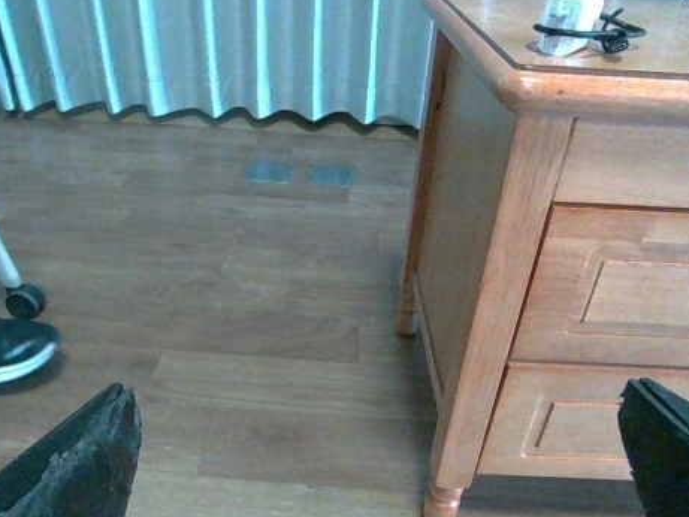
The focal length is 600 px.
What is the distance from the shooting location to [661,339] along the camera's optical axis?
20.00 inches

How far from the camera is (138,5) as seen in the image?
5.430ft

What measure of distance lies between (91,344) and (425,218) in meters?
0.547

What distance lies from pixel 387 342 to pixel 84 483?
899 mm

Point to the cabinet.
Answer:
(473, 220)

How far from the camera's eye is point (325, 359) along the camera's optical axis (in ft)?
3.002

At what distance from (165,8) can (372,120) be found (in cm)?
68.5

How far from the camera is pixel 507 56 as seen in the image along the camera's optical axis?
0.407m

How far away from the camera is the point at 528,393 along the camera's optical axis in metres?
0.537

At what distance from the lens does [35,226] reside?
3.983 ft

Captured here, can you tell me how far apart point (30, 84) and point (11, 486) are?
2.015 m

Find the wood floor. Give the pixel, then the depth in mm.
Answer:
(256, 371), 881 mm

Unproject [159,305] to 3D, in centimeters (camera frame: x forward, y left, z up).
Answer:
(100.6, 31.8, -8.1)

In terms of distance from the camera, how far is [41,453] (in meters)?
0.075

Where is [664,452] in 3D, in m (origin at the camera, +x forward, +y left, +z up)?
(0.088, -0.047, -0.029)

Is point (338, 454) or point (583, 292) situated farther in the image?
point (338, 454)

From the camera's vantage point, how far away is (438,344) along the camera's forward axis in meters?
0.689

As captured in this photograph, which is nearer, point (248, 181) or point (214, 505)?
point (214, 505)

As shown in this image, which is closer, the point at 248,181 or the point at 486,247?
the point at 486,247
